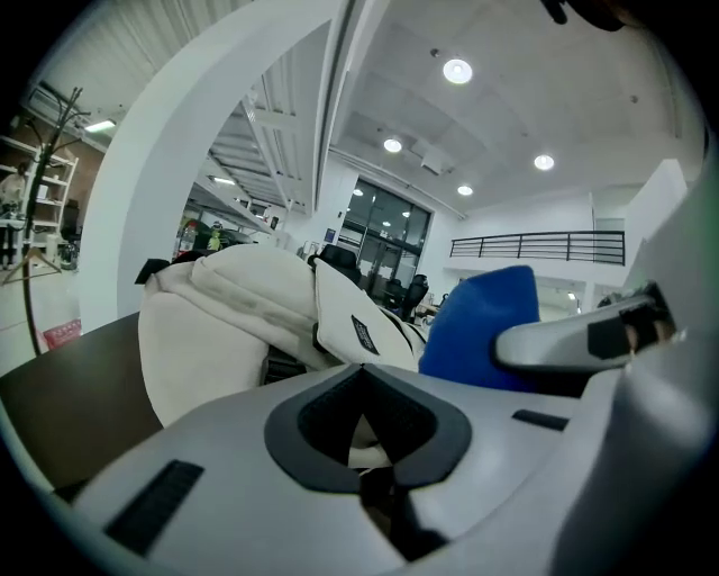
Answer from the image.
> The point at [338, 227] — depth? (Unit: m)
5.54
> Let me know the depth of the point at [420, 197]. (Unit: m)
6.07
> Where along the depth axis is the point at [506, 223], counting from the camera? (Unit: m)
4.59
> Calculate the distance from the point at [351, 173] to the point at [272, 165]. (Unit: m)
5.21
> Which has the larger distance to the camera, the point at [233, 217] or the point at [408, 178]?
point at [408, 178]
